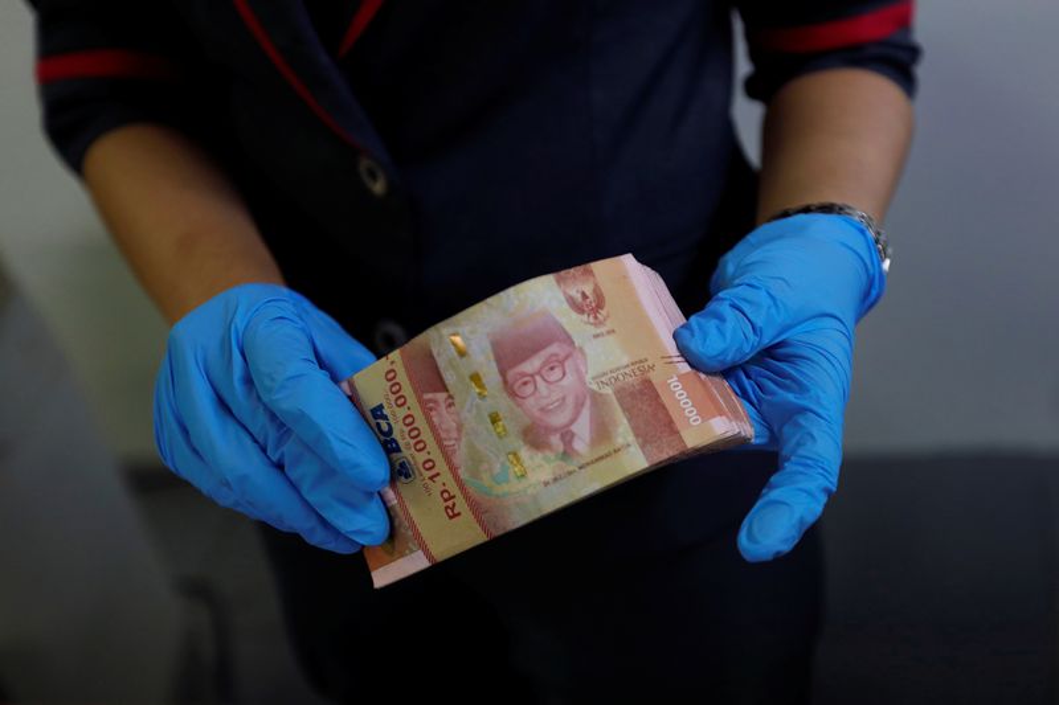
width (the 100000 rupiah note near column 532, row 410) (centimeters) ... 7.2
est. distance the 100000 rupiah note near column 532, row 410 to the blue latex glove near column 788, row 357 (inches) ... 3.9
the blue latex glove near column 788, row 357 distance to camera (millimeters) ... 518
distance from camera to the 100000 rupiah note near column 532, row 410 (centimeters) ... 48.4
